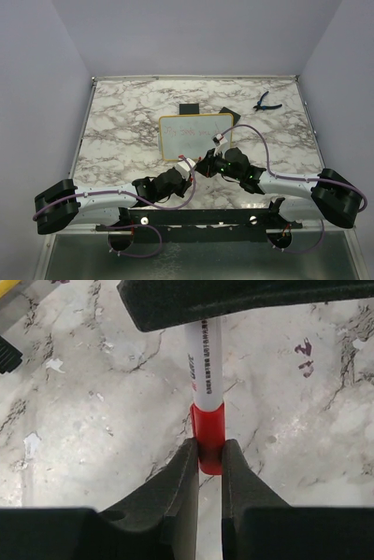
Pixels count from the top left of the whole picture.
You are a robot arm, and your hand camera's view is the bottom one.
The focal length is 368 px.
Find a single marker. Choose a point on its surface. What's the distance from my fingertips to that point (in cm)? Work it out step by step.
Where the fingertips would meet: at (212, 447), depth ≈ 14.9 cm
Single marker: at (204, 359), depth ≈ 11.3 cm
Ahead = object depth − fingertip depth = 11.3 − 14.9 = -3.6 cm
Right of the fingertips ≈ -0.1 cm
Down from the fingertips ≈ -3.2 cm
Total distance = √(ahead² + right² + down²) = √((-3.6)² + (-0.1)² + (-3.2)²) = 4.8 cm
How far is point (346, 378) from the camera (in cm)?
20.8
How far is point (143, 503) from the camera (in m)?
0.08
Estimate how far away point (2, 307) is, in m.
0.18
